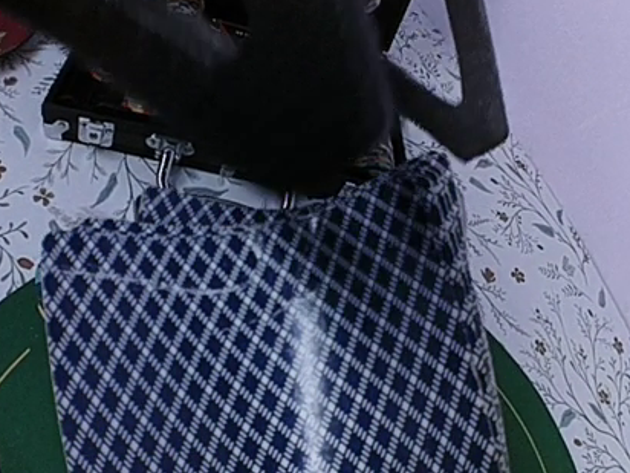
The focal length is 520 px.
* **depth offset pixel column 479, row 182 relative to pixel column 118, row 143:** 0.159 m
* **pixel column 14, row 66 distance from lens:** 0.381 m
* **pixel column 539, row 221 vs pixel column 142, row 178 nearer:** pixel column 142, row 178
* **pixel column 482, row 366 depth from viewpoint:** 0.068 m
* **pixel column 624, row 169 depth (from camera):** 0.491 m
